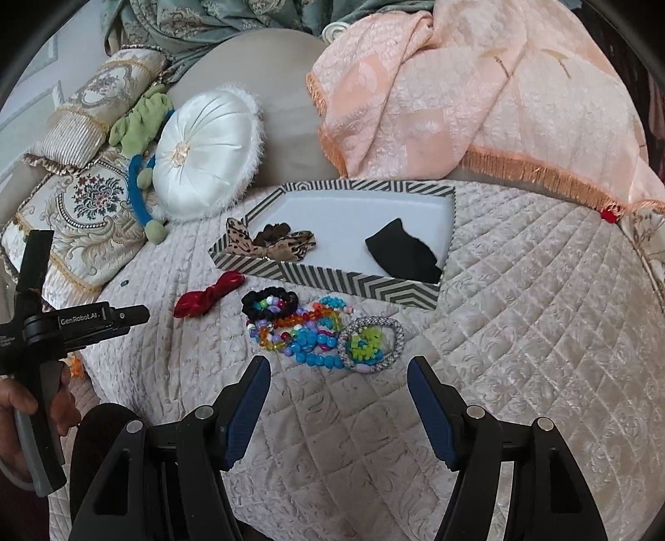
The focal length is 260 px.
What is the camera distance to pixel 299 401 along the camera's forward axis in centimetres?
20.3

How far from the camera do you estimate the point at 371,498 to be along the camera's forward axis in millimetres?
139

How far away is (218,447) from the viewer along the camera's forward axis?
0.063m

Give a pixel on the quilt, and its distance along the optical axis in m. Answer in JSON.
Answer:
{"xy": [540, 333], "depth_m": 0.191}

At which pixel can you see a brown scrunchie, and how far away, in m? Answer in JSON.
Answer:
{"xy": [272, 230], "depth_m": 0.384}

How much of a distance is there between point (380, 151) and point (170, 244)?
1.736 feet

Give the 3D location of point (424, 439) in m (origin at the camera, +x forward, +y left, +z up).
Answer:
(0.158, -0.066, -0.105)

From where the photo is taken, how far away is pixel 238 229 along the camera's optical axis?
1.130ft

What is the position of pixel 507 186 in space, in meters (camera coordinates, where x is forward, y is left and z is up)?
(0.401, -0.351, 0.222)

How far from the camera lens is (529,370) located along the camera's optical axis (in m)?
0.170

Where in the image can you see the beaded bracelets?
[316, 331]

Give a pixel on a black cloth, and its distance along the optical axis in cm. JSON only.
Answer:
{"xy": [401, 250], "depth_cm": 26.7}

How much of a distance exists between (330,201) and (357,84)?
0.261 metres

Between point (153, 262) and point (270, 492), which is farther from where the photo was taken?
point (153, 262)

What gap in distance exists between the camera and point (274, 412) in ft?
0.654

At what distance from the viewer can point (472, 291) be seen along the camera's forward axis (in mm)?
250

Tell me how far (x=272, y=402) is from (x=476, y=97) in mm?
553

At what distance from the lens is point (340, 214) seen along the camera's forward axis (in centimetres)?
40.9

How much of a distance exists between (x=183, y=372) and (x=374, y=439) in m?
0.220

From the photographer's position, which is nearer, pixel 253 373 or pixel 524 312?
pixel 253 373

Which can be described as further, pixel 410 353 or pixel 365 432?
pixel 410 353

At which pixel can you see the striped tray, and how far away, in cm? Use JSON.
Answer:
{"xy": [328, 284], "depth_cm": 28.3}
